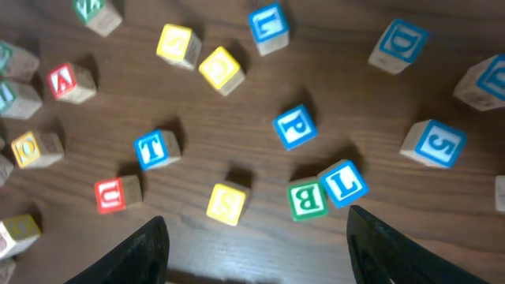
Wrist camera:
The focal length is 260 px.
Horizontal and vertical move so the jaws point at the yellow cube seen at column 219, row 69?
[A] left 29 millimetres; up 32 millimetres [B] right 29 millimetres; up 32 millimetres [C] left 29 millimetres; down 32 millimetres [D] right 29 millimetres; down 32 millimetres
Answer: A
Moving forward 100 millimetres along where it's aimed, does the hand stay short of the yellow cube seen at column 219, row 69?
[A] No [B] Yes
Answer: B
